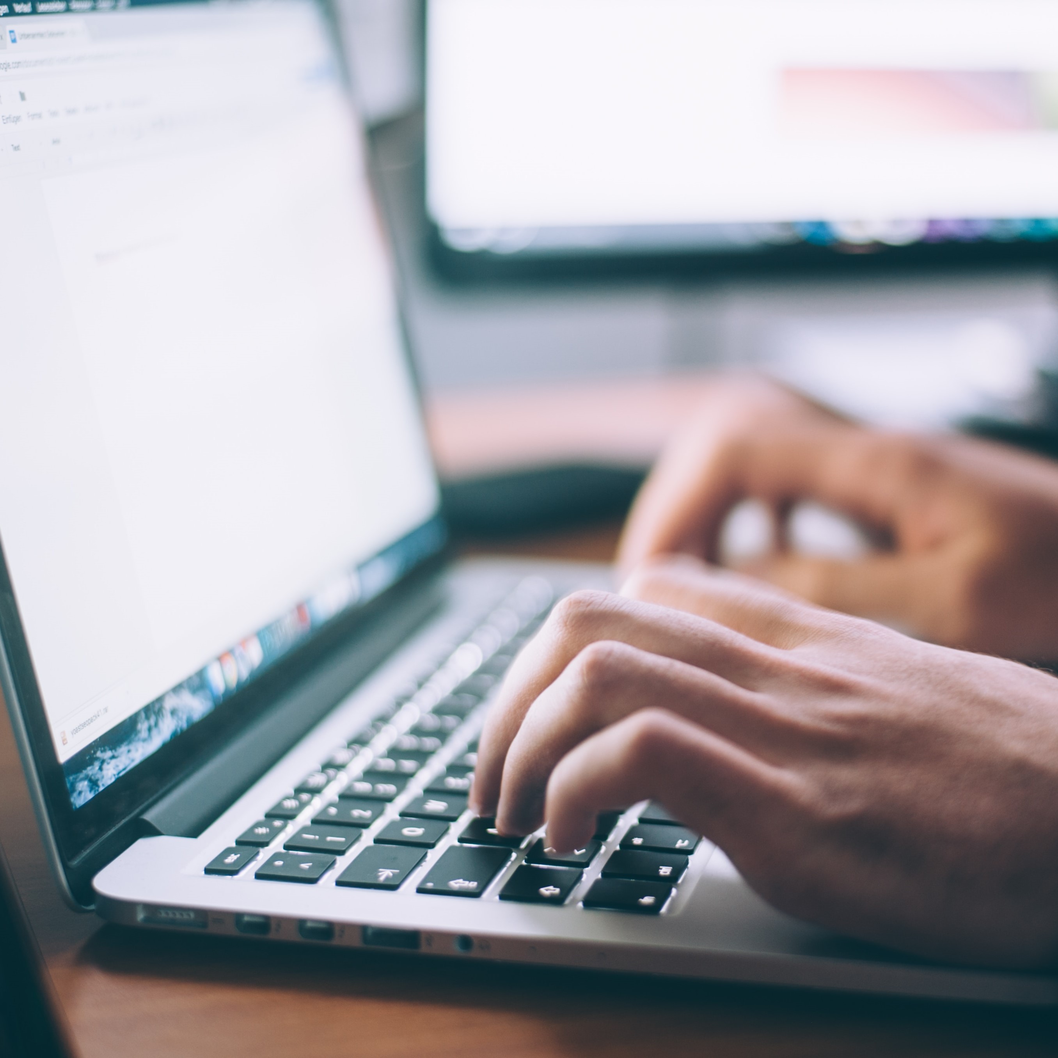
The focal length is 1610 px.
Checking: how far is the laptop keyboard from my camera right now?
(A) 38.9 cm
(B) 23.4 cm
(A) 38.9 cm
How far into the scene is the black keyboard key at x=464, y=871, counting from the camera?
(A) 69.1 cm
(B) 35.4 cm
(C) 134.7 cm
(B) 35.4 cm
